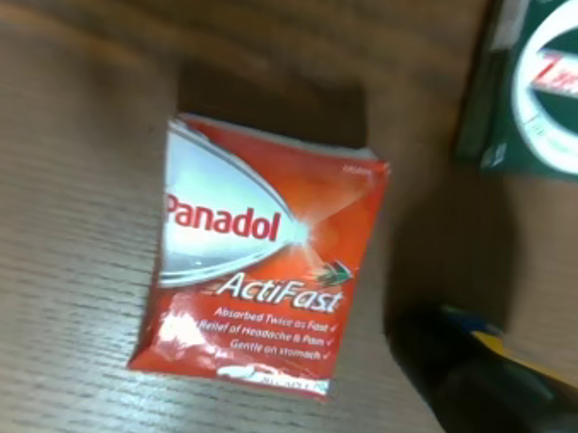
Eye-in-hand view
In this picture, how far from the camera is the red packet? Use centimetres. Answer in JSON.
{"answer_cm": 17.2}
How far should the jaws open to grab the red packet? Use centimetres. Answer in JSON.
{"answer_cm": 6.4}
